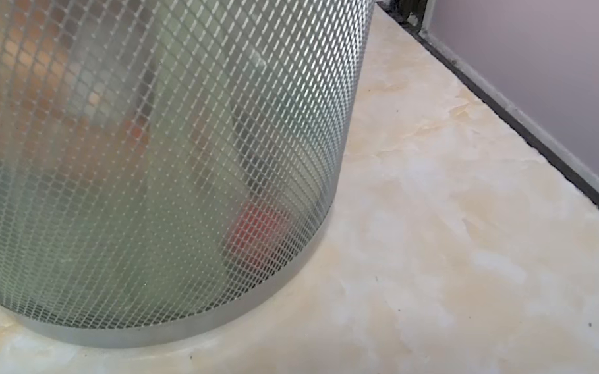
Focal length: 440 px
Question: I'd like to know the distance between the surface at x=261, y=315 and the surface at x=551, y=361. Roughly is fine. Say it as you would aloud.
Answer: one hundred twenty-six millimetres

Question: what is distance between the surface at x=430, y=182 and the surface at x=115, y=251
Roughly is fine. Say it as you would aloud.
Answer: one hundred ninety-three millimetres

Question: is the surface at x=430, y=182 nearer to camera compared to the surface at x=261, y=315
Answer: no

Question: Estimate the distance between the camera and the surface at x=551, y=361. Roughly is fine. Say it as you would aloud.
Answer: two hundred two millimetres

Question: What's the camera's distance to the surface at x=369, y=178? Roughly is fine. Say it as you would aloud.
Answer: two hundred seventy-eight millimetres

